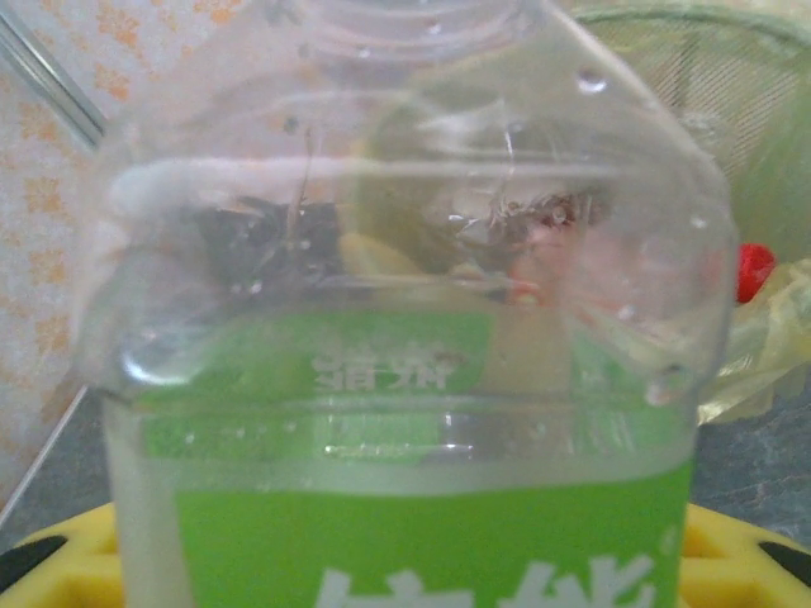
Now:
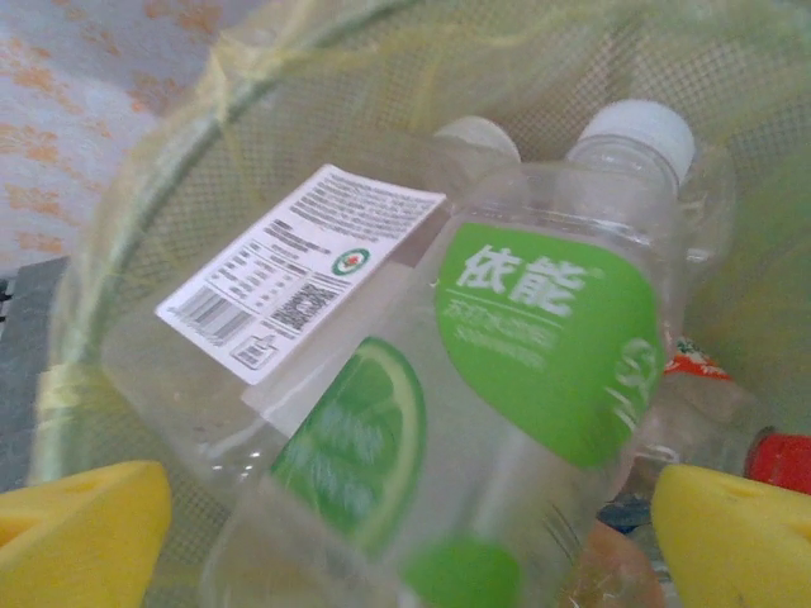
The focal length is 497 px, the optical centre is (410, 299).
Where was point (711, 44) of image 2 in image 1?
[730, 56]
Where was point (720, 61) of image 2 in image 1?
[734, 65]
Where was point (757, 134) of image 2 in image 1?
[751, 108]
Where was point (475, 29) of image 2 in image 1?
[606, 40]
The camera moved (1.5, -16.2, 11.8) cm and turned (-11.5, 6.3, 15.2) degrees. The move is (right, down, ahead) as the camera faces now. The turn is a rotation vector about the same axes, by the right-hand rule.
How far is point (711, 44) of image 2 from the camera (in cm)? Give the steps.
In image 1: (730, 56)
Lens distortion: small
Without the rotation = (730, 56) rotated by (11.5, -6.3, -15.2) degrees = (605, -142)
Parallax in y = -142 - 44 = -186 px
Pixels from centre = -142 - 299 = -441 px
Depth = (focal length * move down - pixels from centre * move ahead) / parallax = (497 * (-16.2) - (-441) * 11.8) / (-186) = (-8051.4 - (-5203.8)) / (-186) = -2847.6 / (-186) = 15.3 cm
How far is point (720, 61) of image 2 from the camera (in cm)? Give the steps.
In image 1: (734, 65)
Lens distortion: small
Without the rotation = (734, 65) rotated by (11.5, -6.3, -15.2) degrees = (610, -132)
Parallax in y = -132 - 61 = -193 px
Pixels from centre = -132 - 299 = -431 px
Depth = (focal length * move down - pixels from centre * move ahead) / parallax = (497 * (-16.2) - (-431) * 11.8) / (-193) = (-8051.4 - (-5085.8)) / (-193) = -2965.6 / (-193) = 15.4 cm
